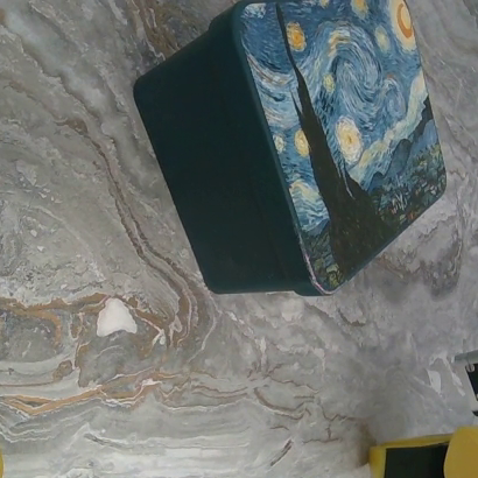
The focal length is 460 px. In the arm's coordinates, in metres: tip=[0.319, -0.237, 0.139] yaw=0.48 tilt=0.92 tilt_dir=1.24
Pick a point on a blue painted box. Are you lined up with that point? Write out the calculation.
Blue painted box: pixel (288, 121)
Where the gripper would land, going straight down: (11, 397)
Offset right in the picture ≈ 0.080 m
Offset up in the picture ≈ 0.114 m
Picture right, in the arm's axes = (cos(yaw), sin(yaw)) = (cos(0.48), sin(0.48)) = (0.887, 0.462)
Picture up, in the arm's axes = (-sin(yaw), cos(yaw)) = (-0.462, 0.887)
Move = offset right × picture right + offset up × picture up = 0.080 × (0.887, 0.462) + 0.114 × (-0.462, 0.887) = (0.018, 0.138) m
Goal = tip + move = (0.319, -0.237) + (0.018, 0.138) = (0.337, -0.099) m
Length of the move = √(0.018² + 0.138²) = 0.139 m
Lined up (within 0.02 m)? 0.139 ≥ 0.02, so no
